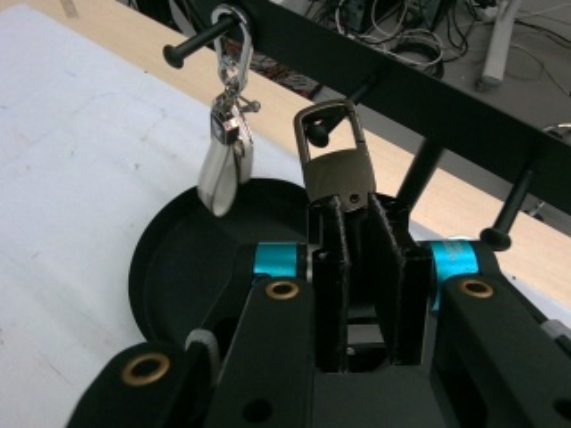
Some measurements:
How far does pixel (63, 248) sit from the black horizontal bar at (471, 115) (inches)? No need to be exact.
~12 in
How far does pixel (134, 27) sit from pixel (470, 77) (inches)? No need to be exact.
~49 in
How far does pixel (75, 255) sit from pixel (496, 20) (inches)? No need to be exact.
~66 in
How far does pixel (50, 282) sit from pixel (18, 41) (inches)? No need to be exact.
~11 in
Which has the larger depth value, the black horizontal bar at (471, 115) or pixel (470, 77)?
That's pixel (470, 77).
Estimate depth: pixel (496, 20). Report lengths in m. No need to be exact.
Maybe 1.42 m.
